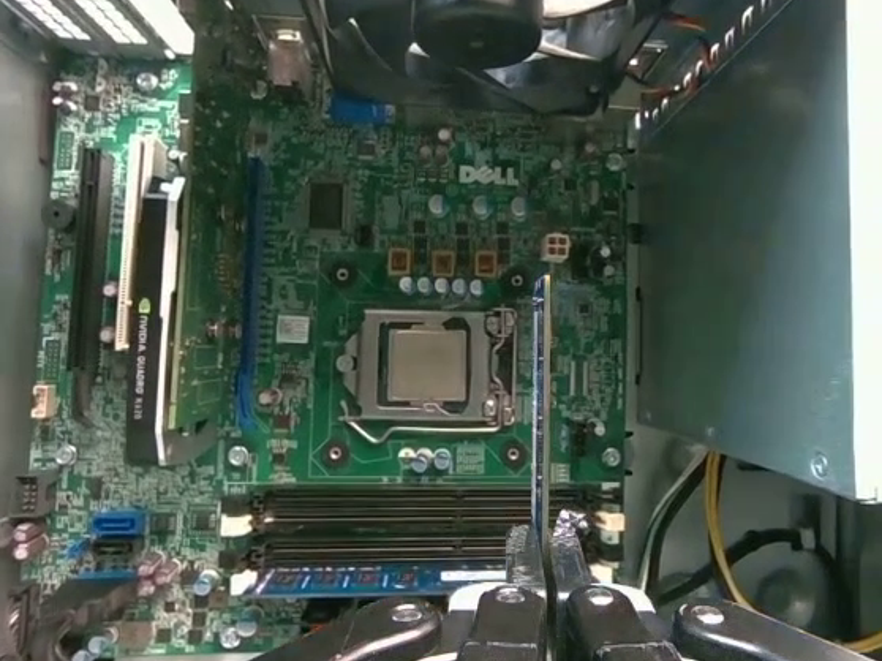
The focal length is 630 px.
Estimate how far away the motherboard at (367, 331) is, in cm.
26.3
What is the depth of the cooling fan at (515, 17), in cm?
17.1
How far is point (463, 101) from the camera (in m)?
0.228
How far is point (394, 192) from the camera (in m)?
0.273
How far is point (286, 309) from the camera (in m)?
0.264
